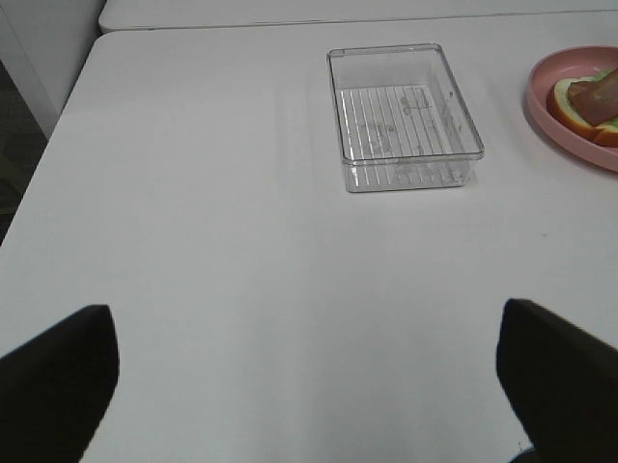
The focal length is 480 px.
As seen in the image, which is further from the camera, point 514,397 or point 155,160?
point 155,160

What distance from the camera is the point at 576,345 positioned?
9.3 cm

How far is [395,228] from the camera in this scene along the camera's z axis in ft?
1.464

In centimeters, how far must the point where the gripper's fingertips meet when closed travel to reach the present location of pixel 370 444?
24.6

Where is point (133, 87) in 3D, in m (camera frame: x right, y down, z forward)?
(-0.215, -0.153, 0.594)

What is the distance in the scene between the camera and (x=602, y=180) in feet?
1.576

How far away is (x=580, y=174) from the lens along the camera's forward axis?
48.7 cm

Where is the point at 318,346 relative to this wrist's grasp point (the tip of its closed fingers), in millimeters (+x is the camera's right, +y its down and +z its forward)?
(9, 75, 251)

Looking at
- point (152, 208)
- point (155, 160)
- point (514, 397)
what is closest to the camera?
point (514, 397)

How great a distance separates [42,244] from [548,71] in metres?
0.581

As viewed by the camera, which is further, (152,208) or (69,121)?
(69,121)

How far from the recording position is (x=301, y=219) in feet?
1.492

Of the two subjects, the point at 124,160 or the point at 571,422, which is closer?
the point at 571,422

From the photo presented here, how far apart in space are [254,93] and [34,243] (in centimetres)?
29.2

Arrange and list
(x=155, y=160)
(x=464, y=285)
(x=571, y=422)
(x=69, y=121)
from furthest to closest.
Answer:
(x=69, y=121) → (x=155, y=160) → (x=464, y=285) → (x=571, y=422)

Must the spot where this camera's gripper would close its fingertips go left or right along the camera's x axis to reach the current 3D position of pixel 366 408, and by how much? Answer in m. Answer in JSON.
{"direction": "right", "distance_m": 0.042}

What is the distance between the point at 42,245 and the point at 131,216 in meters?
0.081

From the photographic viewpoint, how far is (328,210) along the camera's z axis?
461mm

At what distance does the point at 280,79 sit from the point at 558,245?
1.204ft

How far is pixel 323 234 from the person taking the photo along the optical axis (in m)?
0.443

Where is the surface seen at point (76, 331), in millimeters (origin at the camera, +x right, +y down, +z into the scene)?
(-48, 25, 101)

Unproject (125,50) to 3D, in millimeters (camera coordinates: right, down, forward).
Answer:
(-246, -215, 647)

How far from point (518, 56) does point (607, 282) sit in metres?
0.340

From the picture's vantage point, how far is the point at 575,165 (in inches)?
19.48

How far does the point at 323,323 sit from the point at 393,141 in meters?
0.232

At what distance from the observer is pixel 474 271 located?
1.360 feet

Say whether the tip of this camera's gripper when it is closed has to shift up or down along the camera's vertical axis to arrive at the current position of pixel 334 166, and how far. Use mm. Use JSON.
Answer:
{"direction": "up", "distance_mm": 78}
